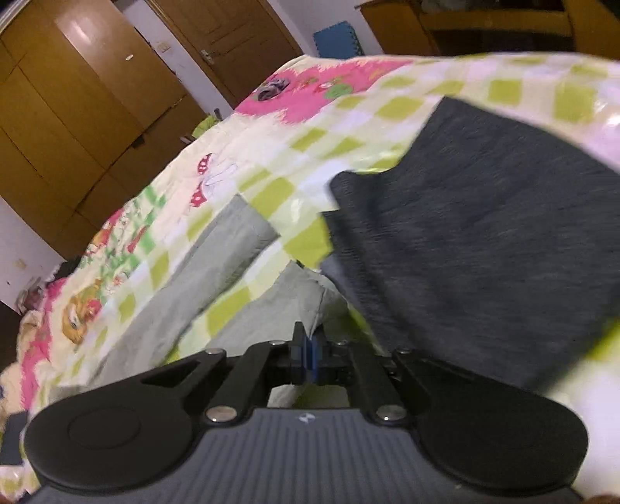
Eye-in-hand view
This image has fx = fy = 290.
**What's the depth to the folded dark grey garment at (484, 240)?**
5.9 inches

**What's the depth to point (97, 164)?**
65.6 inches

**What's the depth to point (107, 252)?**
31.8 inches

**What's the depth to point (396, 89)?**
16.1 inches

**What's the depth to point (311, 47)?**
89.9 inches

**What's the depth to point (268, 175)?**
16.6 inches

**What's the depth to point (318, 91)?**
24.3 inches

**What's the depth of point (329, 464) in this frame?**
1.7 inches

